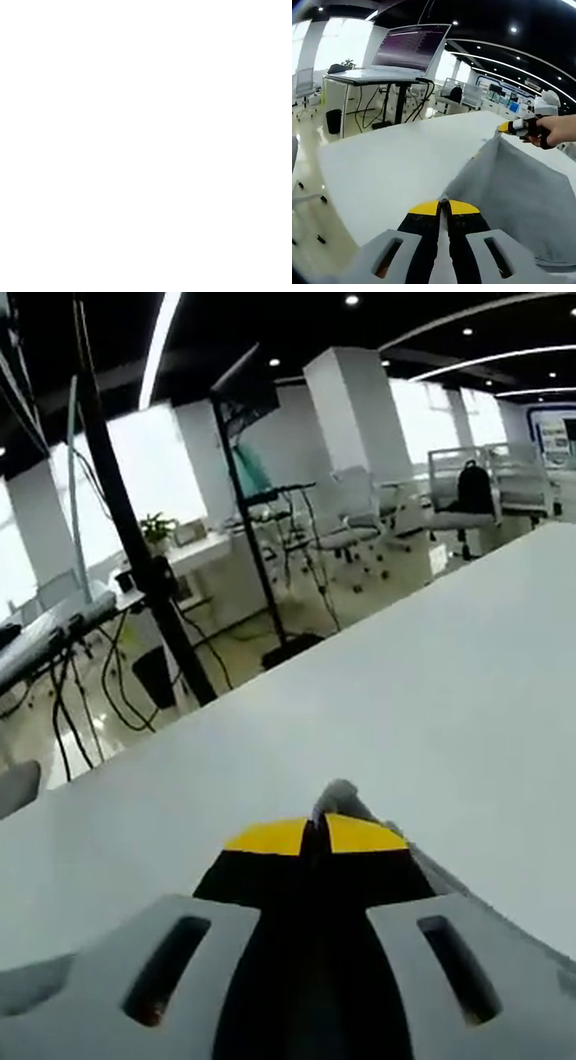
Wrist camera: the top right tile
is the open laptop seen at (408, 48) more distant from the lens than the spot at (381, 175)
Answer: yep
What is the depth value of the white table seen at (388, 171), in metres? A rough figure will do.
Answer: Estimated at 0.17m.
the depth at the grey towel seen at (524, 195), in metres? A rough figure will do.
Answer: Close to 0.17m.
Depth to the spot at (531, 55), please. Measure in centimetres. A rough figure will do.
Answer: 217cm from the camera.
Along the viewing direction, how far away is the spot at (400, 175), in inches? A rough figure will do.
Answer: Its depth is about 7in.
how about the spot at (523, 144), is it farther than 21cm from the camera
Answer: yep
